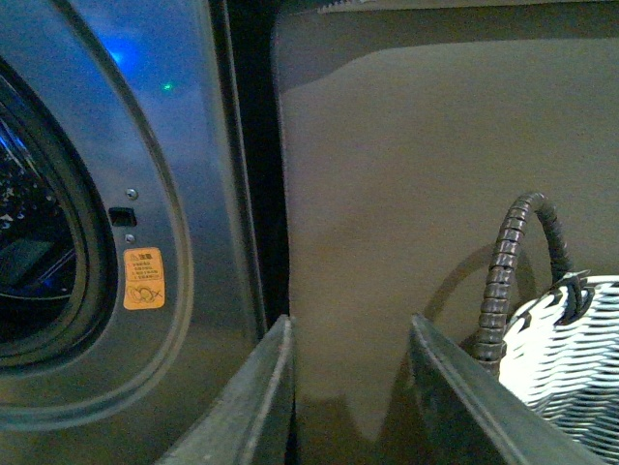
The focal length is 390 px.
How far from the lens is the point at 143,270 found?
11.66 inches

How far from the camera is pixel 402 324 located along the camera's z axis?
0.316 metres

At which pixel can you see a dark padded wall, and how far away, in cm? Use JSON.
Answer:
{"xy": [416, 174], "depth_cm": 25.7}

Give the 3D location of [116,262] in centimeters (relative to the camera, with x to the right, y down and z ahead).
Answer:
(-15.3, 2.0, 30.3)

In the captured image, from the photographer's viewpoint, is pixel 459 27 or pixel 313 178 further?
pixel 313 178

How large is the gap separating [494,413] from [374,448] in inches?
14.72

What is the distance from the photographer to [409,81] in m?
0.229

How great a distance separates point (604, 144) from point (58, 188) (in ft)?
1.194

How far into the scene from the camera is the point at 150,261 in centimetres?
29.1

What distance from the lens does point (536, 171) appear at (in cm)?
24.9

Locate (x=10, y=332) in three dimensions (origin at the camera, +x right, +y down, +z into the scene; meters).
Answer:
(-0.292, 0.093, 0.372)

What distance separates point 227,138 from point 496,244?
6.63 inches

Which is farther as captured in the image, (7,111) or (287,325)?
(7,111)

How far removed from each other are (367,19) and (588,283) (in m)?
0.221

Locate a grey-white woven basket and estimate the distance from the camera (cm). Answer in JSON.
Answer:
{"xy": [571, 358], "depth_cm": 29.7}

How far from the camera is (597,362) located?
30.9cm

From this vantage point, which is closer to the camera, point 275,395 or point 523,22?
point 275,395

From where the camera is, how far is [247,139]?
0.863ft

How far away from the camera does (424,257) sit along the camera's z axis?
0.940 feet
